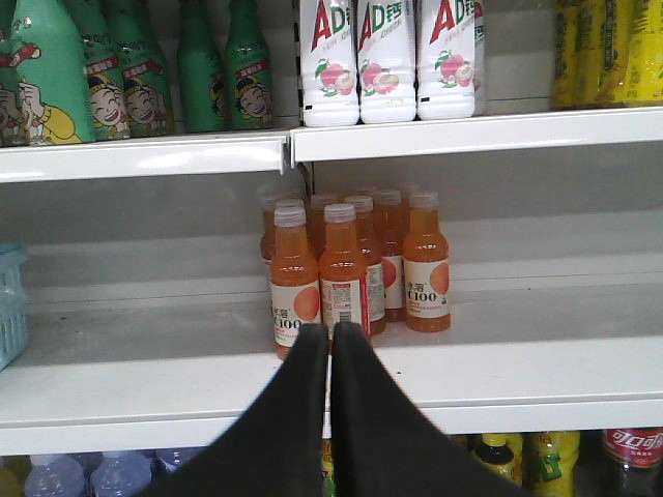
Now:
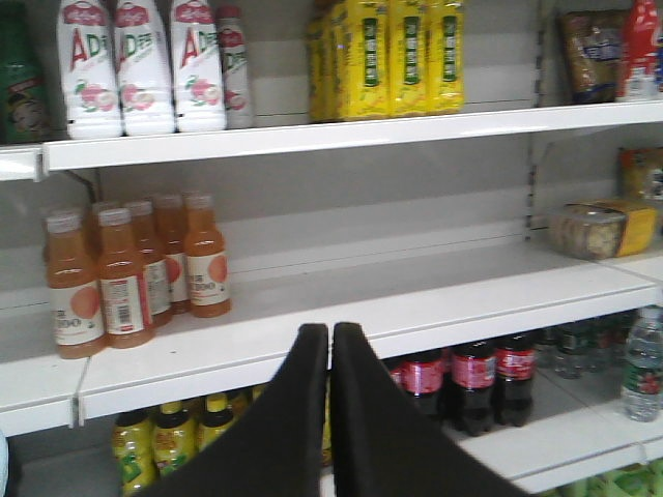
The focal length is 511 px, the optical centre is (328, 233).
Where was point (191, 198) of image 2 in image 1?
[414, 195]
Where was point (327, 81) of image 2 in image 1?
[591, 56]
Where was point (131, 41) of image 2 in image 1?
[378, 13]
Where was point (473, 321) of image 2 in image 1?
out of view
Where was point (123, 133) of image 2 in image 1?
[359, 120]
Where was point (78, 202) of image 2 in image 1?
[295, 193]
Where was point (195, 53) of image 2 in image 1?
[450, 24]
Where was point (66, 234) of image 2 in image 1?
[293, 229]
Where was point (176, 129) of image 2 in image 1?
[417, 117]
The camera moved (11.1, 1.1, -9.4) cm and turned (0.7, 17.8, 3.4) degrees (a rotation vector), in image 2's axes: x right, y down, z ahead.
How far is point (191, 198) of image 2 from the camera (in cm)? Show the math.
Same point in image 1: (414, 195)
Lens distortion: small
Without the rotation = (414, 195) rotated by (-0.7, -17.8, -3.4) degrees = (252, 201)
Disparity in x = 252 - 191 = 61 px
Pixels from centre = 252 - 328 = -76 px
Depth = (focal length * move right - pixels from centre * move ahead) / disparity = (511 * 11.1 - (-76) * (-9.4)) / 61 = (5672.1 - 714.4) / 61 = 4957.7 / 61 = 81.3 cm
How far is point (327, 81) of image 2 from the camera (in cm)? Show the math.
Same point in image 1: (591, 56)
Lens distortion: small
Without the rotation = (591, 56) rotated by (-0.7, -17.8, -3.4) degrees = (403, 70)
Disparity in x = 403 - 327 = 76 px
Pixels from centre = 403 - 328 = 75 px
Depth = (focal length * move right - pixels from centre * move ahead) / disparity = (511 * 11.1 - 75 * (-9.4)) / 76 = (5672.1 - (-705)) / 76 = 6377.1 / 76 = 83.9 cm
